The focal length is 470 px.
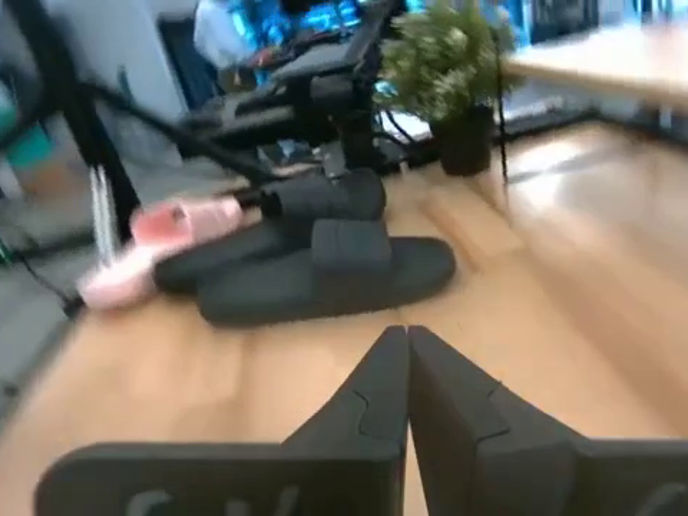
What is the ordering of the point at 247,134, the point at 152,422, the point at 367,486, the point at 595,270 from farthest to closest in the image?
1. the point at 247,134
2. the point at 595,270
3. the point at 152,422
4. the point at 367,486

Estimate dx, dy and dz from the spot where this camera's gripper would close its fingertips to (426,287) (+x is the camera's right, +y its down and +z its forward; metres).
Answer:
(0.053, 0.005, 0.282)

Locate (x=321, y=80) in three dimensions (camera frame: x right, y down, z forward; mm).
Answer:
(-30, -247, 657)

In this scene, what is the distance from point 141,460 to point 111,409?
39.0 cm

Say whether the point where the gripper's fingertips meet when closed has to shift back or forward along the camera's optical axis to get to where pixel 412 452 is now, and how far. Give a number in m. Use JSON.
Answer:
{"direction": "forward", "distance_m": 0.145}

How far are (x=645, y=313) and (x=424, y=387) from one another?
33.0 cm

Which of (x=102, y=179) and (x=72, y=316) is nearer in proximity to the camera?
(x=72, y=316)

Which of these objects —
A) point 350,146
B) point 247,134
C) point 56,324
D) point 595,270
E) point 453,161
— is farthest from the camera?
point 247,134

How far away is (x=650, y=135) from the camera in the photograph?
66.7 cm

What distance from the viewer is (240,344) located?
414 mm

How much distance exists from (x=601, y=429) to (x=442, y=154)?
44.1 centimetres

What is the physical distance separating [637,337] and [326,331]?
23.9 centimetres

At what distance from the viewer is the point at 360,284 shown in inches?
15.27

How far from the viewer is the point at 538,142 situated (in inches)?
29.54

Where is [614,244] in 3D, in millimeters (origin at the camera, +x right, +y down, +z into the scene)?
(257, -13, 427)

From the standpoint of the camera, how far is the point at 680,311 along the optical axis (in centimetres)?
32.8

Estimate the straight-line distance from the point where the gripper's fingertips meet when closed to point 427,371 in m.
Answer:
0.03

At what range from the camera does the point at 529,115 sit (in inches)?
31.35

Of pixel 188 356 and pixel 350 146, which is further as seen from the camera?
pixel 350 146

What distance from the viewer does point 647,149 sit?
2.062 ft

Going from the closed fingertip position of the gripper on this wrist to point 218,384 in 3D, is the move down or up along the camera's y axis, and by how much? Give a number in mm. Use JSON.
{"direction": "down", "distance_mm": 80}

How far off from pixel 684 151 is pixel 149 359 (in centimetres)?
69.1

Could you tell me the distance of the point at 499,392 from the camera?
71mm

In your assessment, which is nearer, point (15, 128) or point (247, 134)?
point (15, 128)

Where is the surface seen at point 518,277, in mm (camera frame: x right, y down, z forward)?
(158, 17, 413)

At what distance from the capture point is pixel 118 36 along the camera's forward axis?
4205 millimetres
